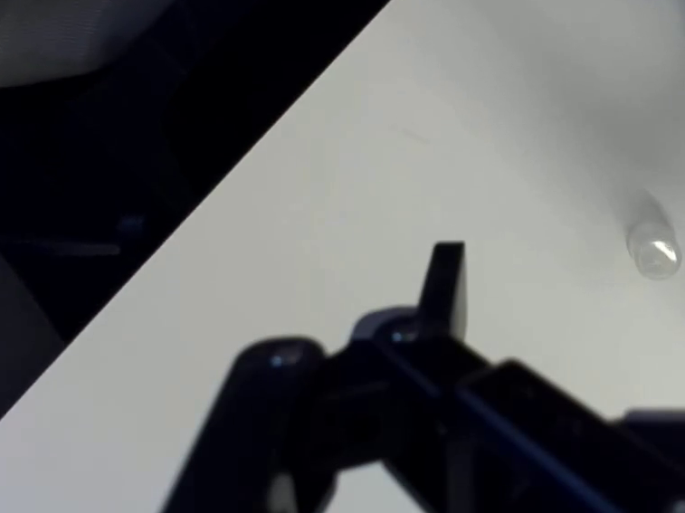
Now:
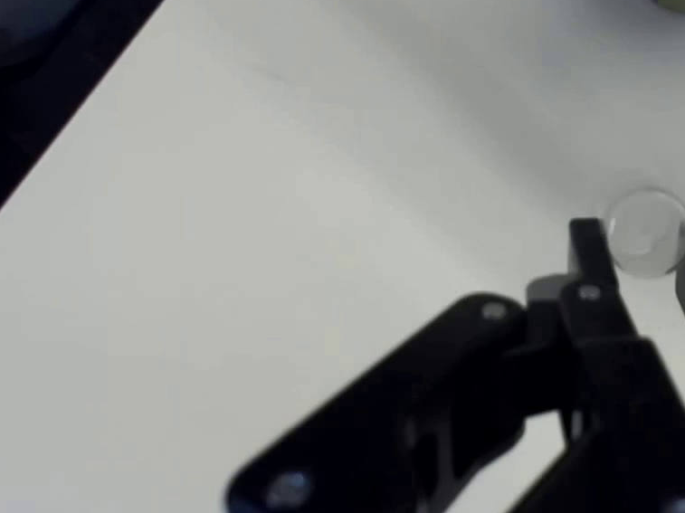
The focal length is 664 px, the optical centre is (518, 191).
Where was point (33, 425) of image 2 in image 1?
[195, 396]
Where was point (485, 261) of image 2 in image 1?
[570, 291]
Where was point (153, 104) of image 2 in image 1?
[310, 150]
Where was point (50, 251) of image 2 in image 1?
[218, 261]
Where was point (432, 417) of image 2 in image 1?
on the gripper
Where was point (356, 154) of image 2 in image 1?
[473, 200]
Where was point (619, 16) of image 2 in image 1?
out of view
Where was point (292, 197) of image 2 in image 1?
[419, 231]
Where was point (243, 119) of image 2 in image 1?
[383, 167]
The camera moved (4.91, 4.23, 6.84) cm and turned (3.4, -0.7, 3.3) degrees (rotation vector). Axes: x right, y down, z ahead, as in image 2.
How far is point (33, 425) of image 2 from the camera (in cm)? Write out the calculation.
Same point in image 1: (195, 396)
Lens distortion: small
Without the rotation = (195, 396) rotated by (-3.4, 0.7, -3.3) degrees = (212, 457)
Parallax in x = 212 - 33 = 179 px
Pixels from centre = 212 - 518 = -306 px
Depth = (focal length * move right - pixels from centre * move ahead) / parallax = (664 * 4.91 - (-306) * 6.84) / 179 = (3260.24 - (-2093.04)) / 179 = 5353.28 / 179 = 29.9 cm
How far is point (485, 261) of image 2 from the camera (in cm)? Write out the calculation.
Same point in image 1: (570, 291)
Lens distortion: small
Without the rotation = (570, 291) rotated by (-3.4, 0.7, -3.3) degrees = (586, 328)
Parallax in x = 586 - 485 = 101 px
Pixels from centre = 586 - 518 = 68 px
Depth = (focal length * move right - pixels from centre * move ahead) / parallax = (664 * 4.91 - 68 * 6.84) / 101 = (3260.24 - 465.12) / 101 = 2795.12 / 101 = 27.7 cm
